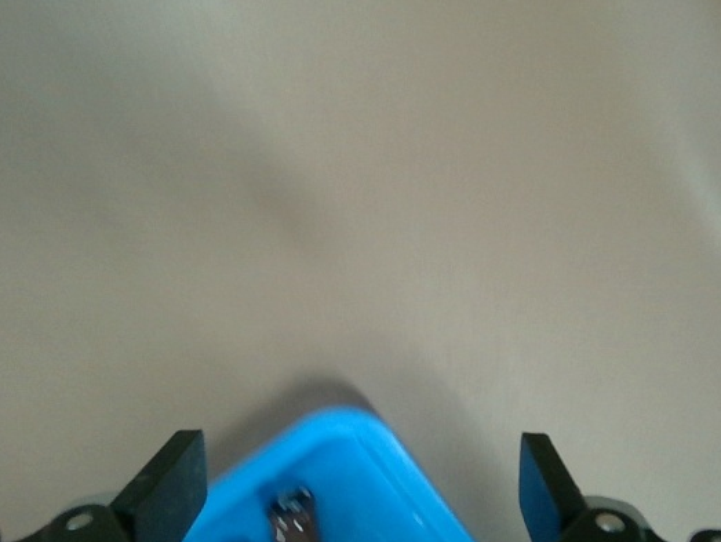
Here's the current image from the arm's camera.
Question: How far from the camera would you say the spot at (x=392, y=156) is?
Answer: 31.4 cm

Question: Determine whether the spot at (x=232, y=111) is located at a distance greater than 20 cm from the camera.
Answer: yes

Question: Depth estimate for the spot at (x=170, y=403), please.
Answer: 32.3 cm

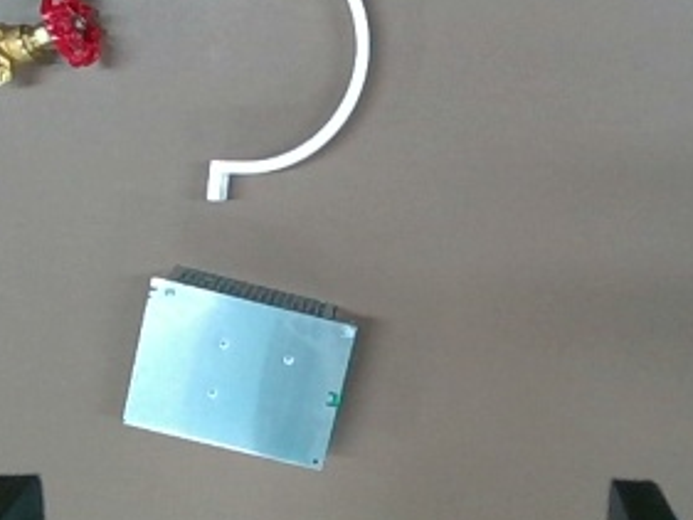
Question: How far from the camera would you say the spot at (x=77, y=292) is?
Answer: 63.9 cm

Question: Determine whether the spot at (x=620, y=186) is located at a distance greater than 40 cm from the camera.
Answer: yes

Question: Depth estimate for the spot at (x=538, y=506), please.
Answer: 65.6 cm

